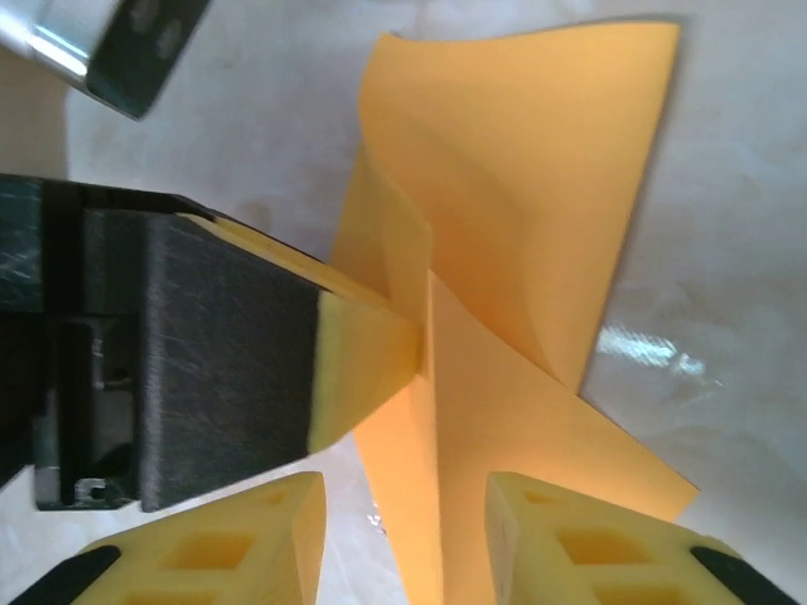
**Question:** Move the end effector until it points at the paper at x=511, y=139 — how far in each direction, sideways and vertical in mm? Tell me briefly.
**Answer:** The move is 30mm to the right and 55mm up.

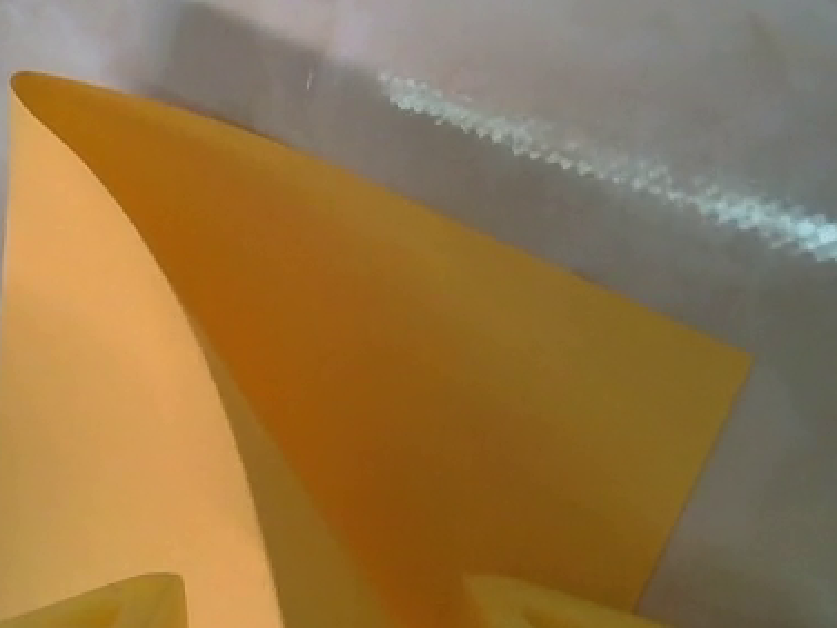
**Question:** Move the end effector until it points at the paper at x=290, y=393 — how far in each direction, sideways and vertical in mm? Tell me briefly.
**Answer:** The move is 4mm to the left and 15mm up.

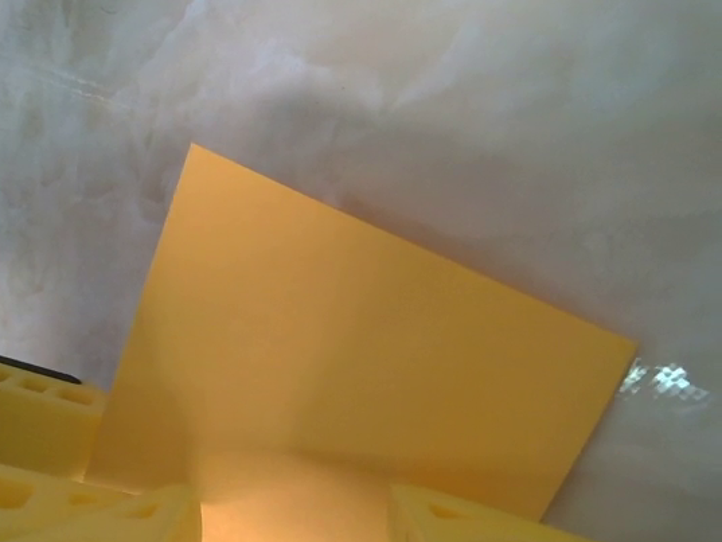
**Question:** Move the end effector until it points at the paper at x=301, y=338 — how far in each direction, sideways and vertical in mm? Tell me briefly.
**Answer:** The move is 1mm to the right and 22mm up.

